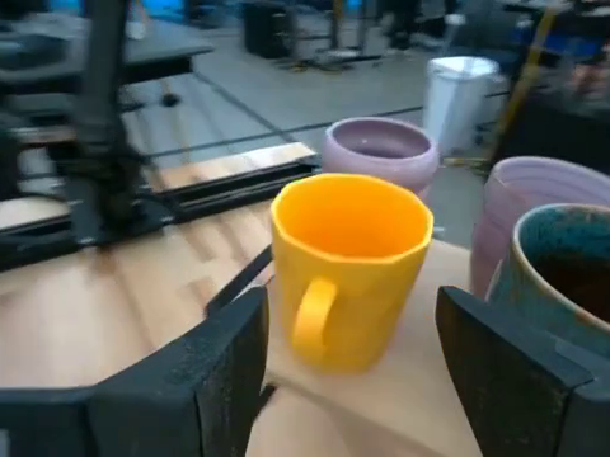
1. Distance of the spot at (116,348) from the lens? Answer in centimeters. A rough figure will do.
About 44 cm
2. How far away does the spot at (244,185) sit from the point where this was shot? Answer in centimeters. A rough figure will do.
About 72 cm
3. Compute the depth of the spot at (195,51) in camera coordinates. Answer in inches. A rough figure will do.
About 39 in
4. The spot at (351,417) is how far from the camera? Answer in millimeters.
About 239 mm
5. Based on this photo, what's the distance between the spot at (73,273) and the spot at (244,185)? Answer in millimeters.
About 300 mm
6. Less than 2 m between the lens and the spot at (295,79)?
No
